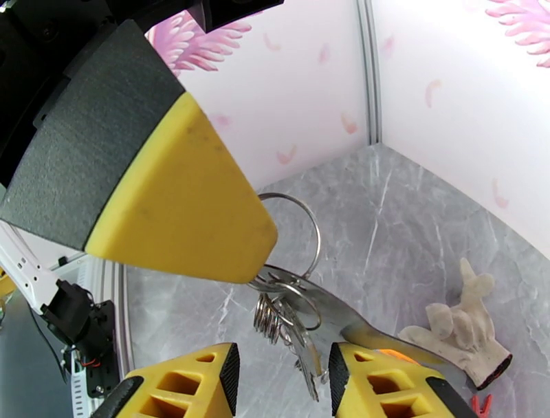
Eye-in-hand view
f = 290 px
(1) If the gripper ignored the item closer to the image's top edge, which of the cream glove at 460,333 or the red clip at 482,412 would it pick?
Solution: the red clip
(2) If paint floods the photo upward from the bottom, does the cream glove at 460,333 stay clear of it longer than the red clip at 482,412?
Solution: yes
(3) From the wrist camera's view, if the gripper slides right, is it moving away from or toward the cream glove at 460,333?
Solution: toward
